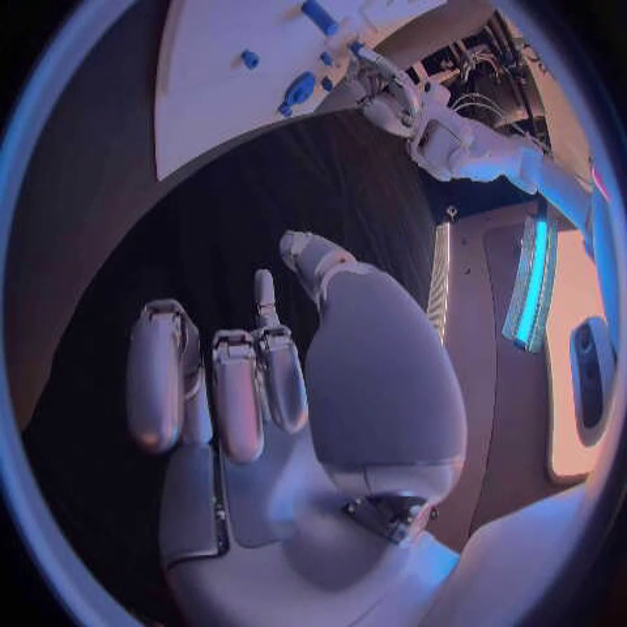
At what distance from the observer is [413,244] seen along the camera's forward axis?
5.190ft

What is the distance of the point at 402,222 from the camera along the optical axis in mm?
1436

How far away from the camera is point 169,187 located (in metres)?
0.186

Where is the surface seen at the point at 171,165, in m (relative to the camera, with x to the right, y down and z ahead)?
(-0.175, -0.151, 0.154)

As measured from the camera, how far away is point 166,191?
18.7 centimetres

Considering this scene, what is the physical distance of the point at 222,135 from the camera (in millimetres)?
193

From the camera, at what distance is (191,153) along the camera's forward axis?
0.557 feet

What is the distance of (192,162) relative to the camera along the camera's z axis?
0.190 meters

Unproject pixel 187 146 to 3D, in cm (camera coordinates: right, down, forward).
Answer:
(-15.3, -16.8, 15.3)

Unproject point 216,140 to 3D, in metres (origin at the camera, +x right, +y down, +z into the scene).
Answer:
(-0.136, -0.203, 0.191)

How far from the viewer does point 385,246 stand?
1.187 meters

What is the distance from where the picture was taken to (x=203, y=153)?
0.631 feet
